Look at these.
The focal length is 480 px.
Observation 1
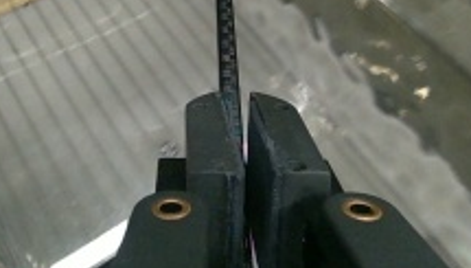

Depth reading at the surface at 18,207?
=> Looks like 20.0 centimetres.
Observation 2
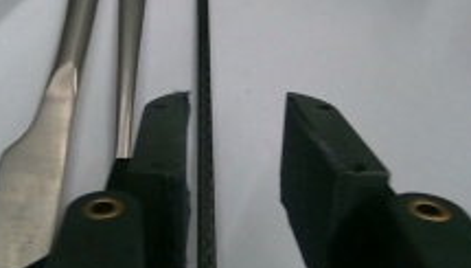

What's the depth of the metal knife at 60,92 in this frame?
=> Looks like 16.1 centimetres.
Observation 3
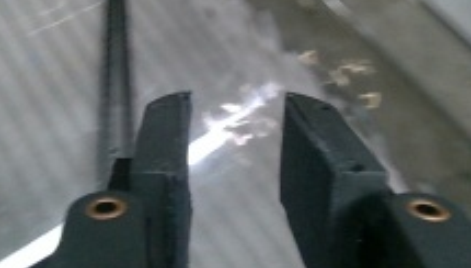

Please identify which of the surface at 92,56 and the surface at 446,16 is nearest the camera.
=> It's the surface at 92,56.
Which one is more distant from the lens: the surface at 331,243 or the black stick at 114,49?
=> I'd go with the black stick at 114,49.
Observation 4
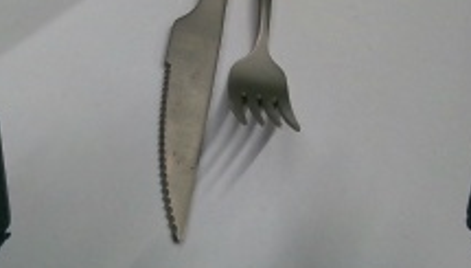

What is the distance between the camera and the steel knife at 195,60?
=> About 18.6 centimetres.
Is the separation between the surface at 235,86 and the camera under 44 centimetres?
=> yes
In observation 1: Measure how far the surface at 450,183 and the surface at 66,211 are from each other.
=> Roughly 17.3 centimetres.
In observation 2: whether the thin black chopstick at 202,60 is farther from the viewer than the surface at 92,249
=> yes
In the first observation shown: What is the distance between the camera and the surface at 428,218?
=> It's 21.9 centimetres away.
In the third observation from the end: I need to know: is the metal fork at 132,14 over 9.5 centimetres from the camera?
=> yes
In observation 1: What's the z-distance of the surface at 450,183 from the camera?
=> Estimated at 22.9 centimetres.
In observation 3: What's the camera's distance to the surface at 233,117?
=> About 22.2 centimetres.
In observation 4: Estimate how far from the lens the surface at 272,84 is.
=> Depth: 18.6 centimetres.
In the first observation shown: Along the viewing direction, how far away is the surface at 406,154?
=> Its depth is about 23.0 centimetres.
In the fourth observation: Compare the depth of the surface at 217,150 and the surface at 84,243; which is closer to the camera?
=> The surface at 84,243 is closest.
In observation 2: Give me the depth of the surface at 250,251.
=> Roughly 14.8 centimetres from the viewpoint.
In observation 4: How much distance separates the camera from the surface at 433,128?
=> About 19.3 centimetres.
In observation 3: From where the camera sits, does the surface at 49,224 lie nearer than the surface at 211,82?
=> yes
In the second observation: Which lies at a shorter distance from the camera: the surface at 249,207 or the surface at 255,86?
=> It's the surface at 249,207.
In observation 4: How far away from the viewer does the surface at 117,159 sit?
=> Close to 15.6 centimetres.
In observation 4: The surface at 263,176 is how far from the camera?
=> Looks like 16.4 centimetres.
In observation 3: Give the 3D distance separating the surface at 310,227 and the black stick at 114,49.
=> ~16.2 centimetres
